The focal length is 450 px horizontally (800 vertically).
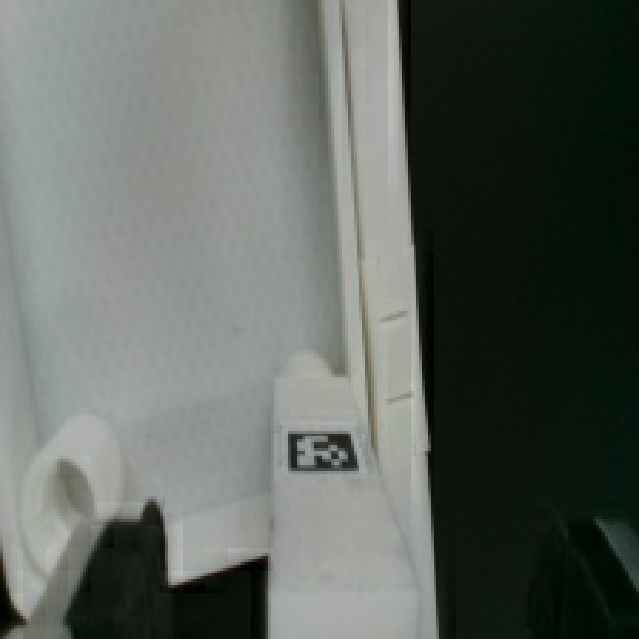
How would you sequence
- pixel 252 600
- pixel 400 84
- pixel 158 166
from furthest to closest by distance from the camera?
1. pixel 252 600
2. pixel 158 166
3. pixel 400 84

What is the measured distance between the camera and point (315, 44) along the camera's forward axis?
198mm

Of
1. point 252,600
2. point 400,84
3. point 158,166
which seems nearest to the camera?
point 400,84

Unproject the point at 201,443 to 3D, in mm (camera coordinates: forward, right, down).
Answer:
(212, -58, 34)

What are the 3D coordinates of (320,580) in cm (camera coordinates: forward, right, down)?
(9.1, -0.1, 3.0)

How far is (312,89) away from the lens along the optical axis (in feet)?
0.65

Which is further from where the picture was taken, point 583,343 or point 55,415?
point 583,343

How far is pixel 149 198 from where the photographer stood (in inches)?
7.80

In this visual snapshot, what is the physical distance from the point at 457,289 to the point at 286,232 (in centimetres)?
8.4

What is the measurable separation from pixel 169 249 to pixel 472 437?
154 mm

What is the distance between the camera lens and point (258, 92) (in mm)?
198

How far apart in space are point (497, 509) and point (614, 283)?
0.09 metres

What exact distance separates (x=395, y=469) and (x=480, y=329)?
0.06 m

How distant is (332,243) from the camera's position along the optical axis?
0.21 m

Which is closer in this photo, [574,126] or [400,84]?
[400,84]

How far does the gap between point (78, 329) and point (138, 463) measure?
4.3 cm

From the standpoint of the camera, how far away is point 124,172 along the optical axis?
0.20m

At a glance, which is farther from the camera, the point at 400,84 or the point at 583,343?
the point at 583,343

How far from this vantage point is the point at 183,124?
196mm

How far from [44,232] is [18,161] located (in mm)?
19

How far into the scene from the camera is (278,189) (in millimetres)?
203

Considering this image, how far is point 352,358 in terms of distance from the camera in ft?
0.61

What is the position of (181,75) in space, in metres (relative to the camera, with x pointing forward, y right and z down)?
(0.194, -0.061, -0.058)
